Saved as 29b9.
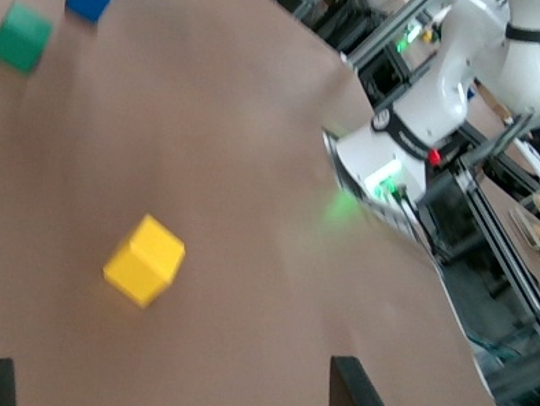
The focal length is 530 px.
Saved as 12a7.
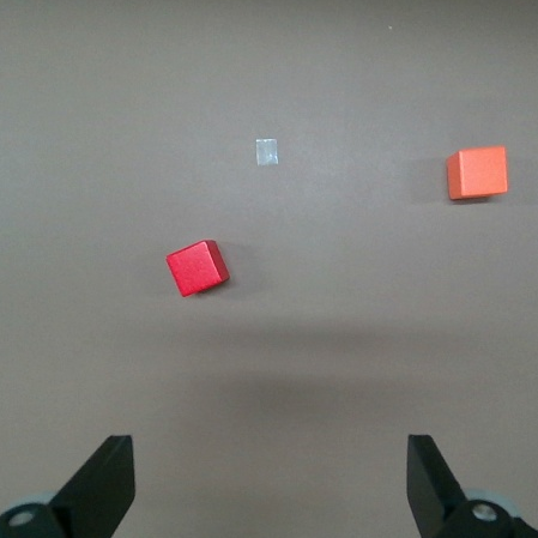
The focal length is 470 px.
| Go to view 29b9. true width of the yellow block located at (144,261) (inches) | 2.9 |
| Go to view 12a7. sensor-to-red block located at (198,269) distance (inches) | 19.9 |
